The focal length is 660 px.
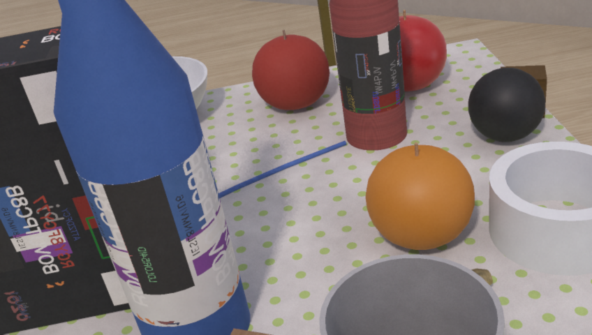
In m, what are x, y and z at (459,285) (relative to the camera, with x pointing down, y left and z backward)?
(0.063, -0.088, -0.355)

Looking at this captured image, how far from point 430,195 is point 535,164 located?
10.8cm

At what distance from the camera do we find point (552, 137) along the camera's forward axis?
603mm

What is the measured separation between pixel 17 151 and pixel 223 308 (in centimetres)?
16.4

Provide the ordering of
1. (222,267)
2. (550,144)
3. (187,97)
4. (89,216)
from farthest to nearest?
1. (550,144)
2. (89,216)
3. (222,267)
4. (187,97)

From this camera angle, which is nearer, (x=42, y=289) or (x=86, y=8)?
(x=86, y=8)

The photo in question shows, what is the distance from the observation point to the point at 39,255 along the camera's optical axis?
46.0 centimetres

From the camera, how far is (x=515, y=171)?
0.505 m

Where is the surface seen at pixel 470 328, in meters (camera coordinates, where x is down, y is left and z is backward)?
(0.089, -0.096, -0.365)

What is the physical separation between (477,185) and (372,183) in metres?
0.123

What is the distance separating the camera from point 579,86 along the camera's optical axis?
2.361 meters

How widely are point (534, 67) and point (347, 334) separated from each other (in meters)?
0.380

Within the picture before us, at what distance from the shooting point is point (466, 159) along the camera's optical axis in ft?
1.951

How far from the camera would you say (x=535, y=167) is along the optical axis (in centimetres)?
51.2

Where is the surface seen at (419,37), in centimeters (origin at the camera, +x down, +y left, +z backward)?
(-13.2, -12.5, -67.1)

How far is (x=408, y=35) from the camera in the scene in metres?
0.671

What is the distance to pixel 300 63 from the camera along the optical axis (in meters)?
0.674

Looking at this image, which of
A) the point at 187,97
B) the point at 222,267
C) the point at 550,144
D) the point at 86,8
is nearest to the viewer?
the point at 86,8

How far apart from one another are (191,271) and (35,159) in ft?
0.408

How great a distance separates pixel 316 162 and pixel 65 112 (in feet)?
1.032

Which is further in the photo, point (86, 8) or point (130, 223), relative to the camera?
point (130, 223)

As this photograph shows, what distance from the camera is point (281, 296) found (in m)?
0.483
